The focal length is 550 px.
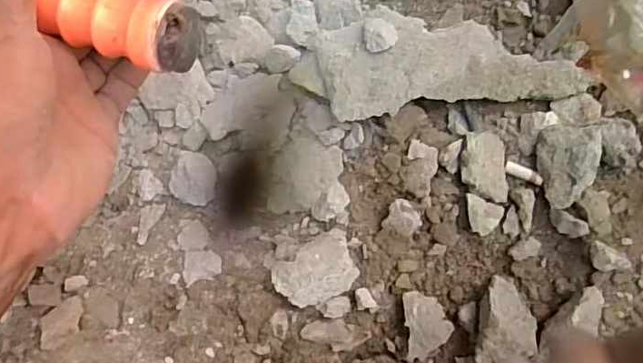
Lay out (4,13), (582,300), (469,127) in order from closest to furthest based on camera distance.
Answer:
(4,13)
(582,300)
(469,127)

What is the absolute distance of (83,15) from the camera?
234mm

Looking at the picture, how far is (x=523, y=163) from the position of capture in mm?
372

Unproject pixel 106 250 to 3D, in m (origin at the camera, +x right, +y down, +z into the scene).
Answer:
(-0.153, 0.049, 0.387)

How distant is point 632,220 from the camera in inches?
14.29

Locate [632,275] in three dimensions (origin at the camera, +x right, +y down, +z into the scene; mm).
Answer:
(200, 60, 355)

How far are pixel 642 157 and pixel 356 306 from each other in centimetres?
21.7

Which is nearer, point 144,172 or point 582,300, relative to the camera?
point 582,300

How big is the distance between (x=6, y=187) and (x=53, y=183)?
1.8 cm

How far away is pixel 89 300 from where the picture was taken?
0.36m

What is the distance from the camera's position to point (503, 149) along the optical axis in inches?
14.54

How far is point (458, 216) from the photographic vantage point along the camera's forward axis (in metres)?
0.37

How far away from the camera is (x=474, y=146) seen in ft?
1.16

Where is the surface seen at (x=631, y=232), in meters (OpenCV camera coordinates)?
(0.203, 0.033, 0.361)

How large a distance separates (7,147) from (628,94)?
0.37 metres

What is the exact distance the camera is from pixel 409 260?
0.36 metres

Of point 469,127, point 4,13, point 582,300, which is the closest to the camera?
point 4,13

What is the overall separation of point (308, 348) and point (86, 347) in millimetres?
144

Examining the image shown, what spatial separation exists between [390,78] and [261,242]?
0.456 ft

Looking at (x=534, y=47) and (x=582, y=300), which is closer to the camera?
(x=582, y=300)

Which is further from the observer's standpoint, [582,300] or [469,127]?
[469,127]

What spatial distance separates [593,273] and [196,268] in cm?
26.0

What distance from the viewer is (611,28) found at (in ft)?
1.18
